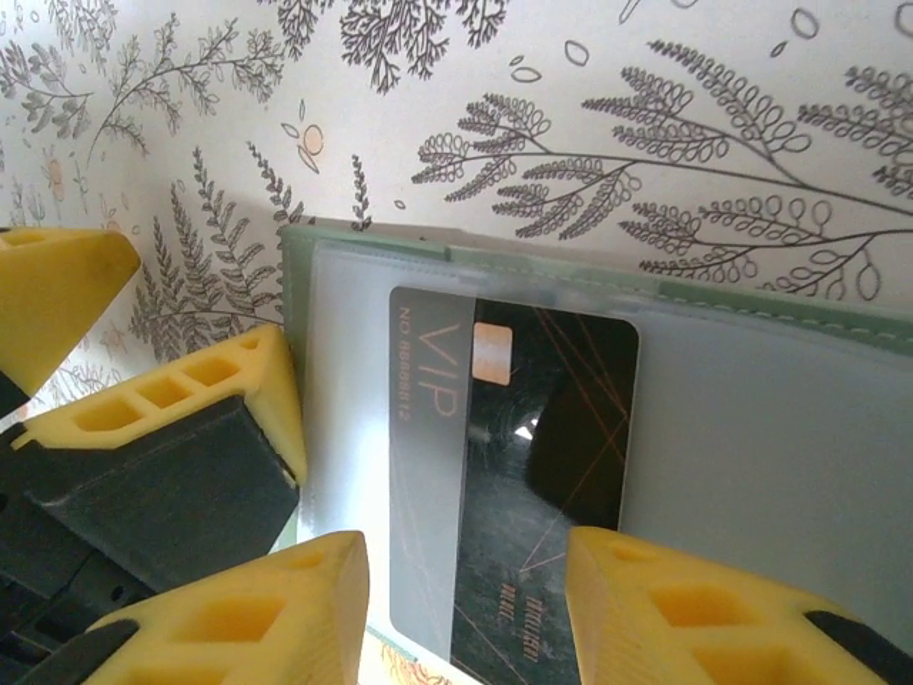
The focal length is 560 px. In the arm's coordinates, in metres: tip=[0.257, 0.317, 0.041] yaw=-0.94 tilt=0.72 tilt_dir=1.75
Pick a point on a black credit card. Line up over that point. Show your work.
Black credit card: pixel (528, 413)
Spot straight below the gripper: (532, 509)
Error right in the image ~ 0.000 m
Error up in the image ~ 0.020 m
Image right, in the arm's axes = (cos(yaw), sin(yaw)) = (cos(-0.94), sin(-0.94)) = (0.590, -0.808)
Image up, in the arm's axes = (-sin(yaw), cos(yaw)) = (0.808, 0.590)
Move = error right * image right + error up * image up = 0.000 * (0.590, -0.808) + 0.020 * (0.808, 0.590) = (0.016, 0.012) m
Goal = tip + move = (0.257, 0.317) + (0.016, 0.012) = (0.273, 0.329) m
Distance to move = sqrt(0.016**2 + 0.012**2) = 0.02000 m
Lined up to begin with (within 0.02 m)? 0.02000 >= 0.02, so no
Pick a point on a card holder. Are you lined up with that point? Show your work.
Card holder: pixel (768, 470)
Spot straight below the gripper: (532, 509)
Error right in the image ~ 0.040 m
Error up in the image ~ 0.016 m
Image right, in the arm's axes = (cos(yaw), sin(yaw)) = (cos(-0.94), sin(-0.94)) = (0.590, -0.808)
Image up, in the arm's axes = (-sin(yaw), cos(yaw)) = (0.808, 0.590)
Move = error right * image right + error up * image up = 0.040 * (0.590, -0.808) + 0.016 * (0.808, 0.590) = (0.037, -0.023) m
Goal = tip + move = (0.257, 0.317) + (0.037, -0.023) = (0.294, 0.294) m
Distance to move = sqrt(0.037**2 + (-0.023)**2) = 0.044 m
Lined up (within 0.02 m)? 0.044 >= 0.02, so no
